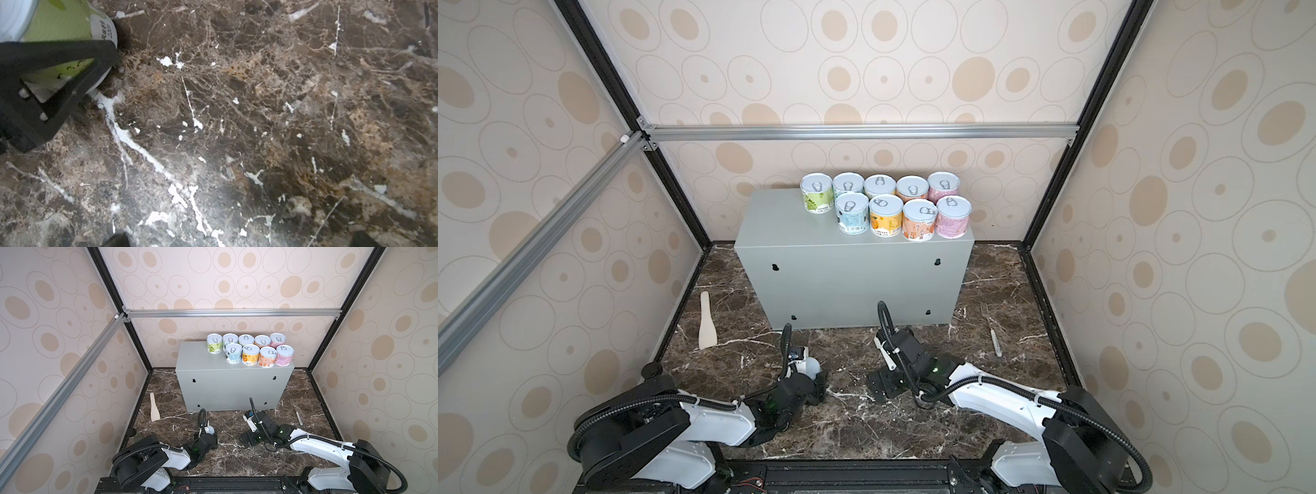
> Tell the distance of the fingers tips to the marble at (265, 97). (Unit: centimetres)
9.8 cm
> how much further forward from the fingertips to the green can at (37, 12)
(Unit: centimetres)
8.7 cm
> The gripper needs to line up with the green can at (37, 12); what side-to-side move does that take, in centimetres?
left by 11.9 cm
> Vertical misalignment, gripper frame, to the green can at (37, 12): how much and which way, in centimetres?
up by 7.7 cm
